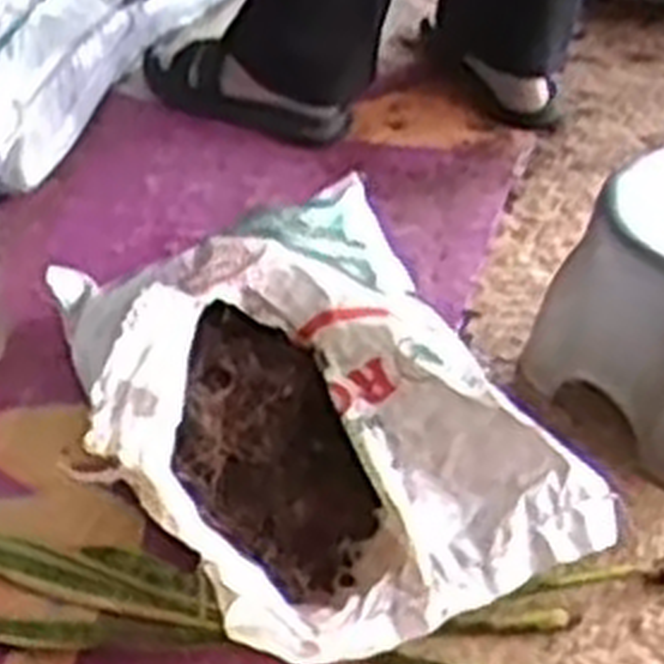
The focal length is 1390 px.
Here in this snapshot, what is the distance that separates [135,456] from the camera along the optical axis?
86.2cm

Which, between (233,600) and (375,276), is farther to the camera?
(375,276)

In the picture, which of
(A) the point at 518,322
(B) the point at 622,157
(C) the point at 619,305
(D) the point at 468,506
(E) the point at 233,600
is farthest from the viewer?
(B) the point at 622,157

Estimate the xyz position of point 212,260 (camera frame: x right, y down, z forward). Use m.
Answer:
(-0.093, -0.055, 1.099)

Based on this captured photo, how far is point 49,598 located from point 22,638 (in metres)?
0.04

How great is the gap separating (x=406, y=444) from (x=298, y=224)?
259mm

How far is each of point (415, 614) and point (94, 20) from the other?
81.9 centimetres

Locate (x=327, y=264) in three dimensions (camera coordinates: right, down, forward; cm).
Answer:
(-0.4, -5.2, 111.2)

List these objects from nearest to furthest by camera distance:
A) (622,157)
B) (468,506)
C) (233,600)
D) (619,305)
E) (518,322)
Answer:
(233,600) < (468,506) < (619,305) < (518,322) < (622,157)

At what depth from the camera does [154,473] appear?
0.86m

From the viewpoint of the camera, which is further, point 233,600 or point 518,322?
point 518,322

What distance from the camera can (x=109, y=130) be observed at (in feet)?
4.74

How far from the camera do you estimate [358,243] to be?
119.7 centimetres

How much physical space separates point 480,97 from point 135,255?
1.496 feet

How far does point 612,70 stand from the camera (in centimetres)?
154.2

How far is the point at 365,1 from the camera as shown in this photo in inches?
56.86

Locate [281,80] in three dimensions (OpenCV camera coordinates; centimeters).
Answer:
(-5.3, -26.6, 152.0)

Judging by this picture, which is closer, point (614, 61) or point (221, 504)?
point (221, 504)

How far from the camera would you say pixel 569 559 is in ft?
3.21

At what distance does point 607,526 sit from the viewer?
38.55 inches

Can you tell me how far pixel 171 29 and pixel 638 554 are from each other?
34.65 inches

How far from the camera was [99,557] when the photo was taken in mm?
1013

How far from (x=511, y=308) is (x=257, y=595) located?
17.35 inches
